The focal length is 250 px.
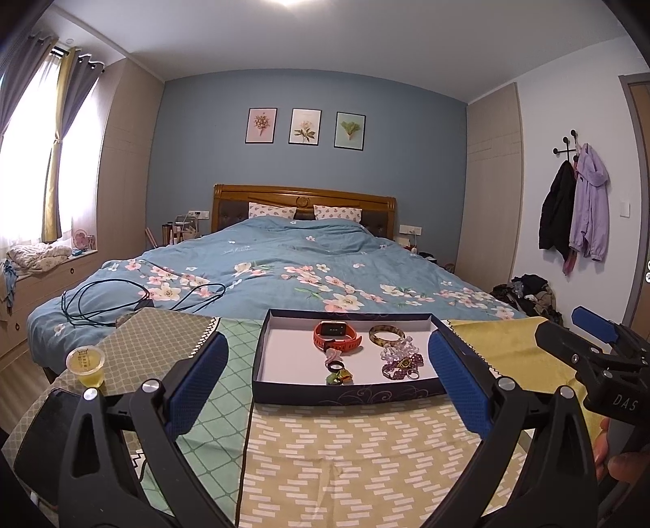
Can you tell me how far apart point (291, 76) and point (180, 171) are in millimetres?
1574

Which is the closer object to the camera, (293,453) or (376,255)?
(293,453)

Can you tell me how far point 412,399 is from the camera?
254 mm

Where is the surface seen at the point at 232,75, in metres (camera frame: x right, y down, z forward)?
(-1.060, -2.071, 2.059)

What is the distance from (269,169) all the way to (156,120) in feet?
5.375

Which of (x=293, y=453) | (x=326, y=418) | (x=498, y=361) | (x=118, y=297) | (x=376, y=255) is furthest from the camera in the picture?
(x=376, y=255)

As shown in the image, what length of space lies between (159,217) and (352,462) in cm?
297.5

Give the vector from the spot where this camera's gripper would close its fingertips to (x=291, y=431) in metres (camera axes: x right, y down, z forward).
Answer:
(-0.034, 0.129, 0.068)

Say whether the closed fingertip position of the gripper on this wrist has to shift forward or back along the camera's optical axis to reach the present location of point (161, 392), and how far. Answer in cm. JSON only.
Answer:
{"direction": "back", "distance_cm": 7.3}

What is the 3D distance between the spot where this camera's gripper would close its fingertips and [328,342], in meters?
0.227

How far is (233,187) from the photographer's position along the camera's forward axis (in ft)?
7.509

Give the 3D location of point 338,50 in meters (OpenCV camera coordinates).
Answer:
(0.103, -1.969, 1.714)

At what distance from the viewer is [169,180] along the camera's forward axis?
2.264 m

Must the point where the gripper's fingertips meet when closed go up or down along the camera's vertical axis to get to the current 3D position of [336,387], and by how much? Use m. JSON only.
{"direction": "down", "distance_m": 0.094}

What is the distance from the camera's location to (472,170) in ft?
7.583

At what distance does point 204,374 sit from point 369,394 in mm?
211

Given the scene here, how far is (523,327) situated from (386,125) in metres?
2.445

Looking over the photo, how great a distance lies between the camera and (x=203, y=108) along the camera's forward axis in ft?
6.957

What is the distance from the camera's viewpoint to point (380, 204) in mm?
2396

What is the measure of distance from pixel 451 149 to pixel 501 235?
1.152 m

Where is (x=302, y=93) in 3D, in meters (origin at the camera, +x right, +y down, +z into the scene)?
(-0.258, -1.756, 2.175)

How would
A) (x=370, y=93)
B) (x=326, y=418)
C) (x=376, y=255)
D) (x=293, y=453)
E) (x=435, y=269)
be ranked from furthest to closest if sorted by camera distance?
(x=370, y=93), (x=376, y=255), (x=435, y=269), (x=326, y=418), (x=293, y=453)

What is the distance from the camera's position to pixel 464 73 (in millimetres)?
1632

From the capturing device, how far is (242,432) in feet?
0.607

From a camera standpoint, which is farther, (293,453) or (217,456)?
(293,453)

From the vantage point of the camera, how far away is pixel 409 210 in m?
2.505

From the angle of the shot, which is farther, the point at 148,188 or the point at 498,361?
the point at 148,188
